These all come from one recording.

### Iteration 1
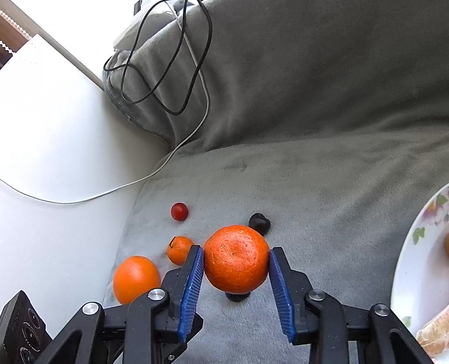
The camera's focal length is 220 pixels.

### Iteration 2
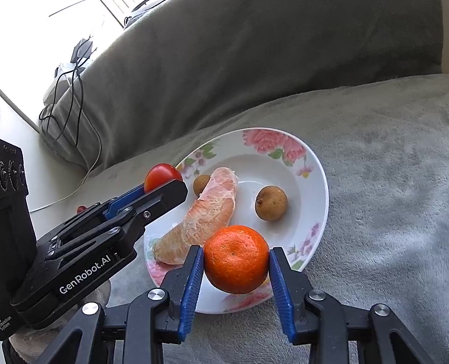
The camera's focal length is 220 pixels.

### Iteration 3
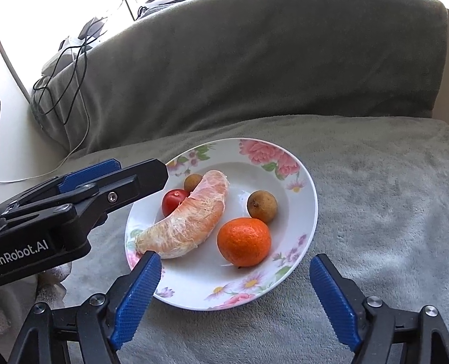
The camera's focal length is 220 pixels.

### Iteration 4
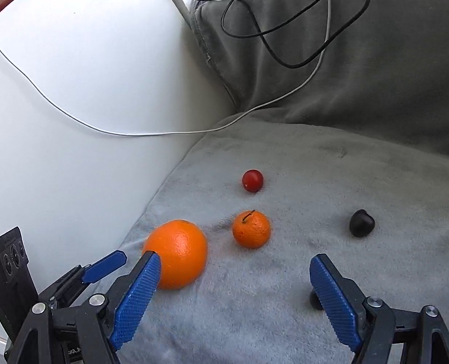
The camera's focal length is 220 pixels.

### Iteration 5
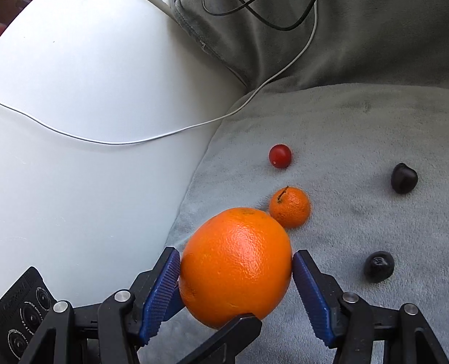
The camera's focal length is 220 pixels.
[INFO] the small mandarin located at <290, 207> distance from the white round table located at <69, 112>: 27 cm.
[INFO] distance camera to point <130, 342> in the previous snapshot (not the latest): 19 cm.
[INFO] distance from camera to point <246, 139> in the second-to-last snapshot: 32 cm.
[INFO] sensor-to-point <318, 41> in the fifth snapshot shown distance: 22 cm.
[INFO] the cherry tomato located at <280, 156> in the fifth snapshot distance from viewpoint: 22 cm.
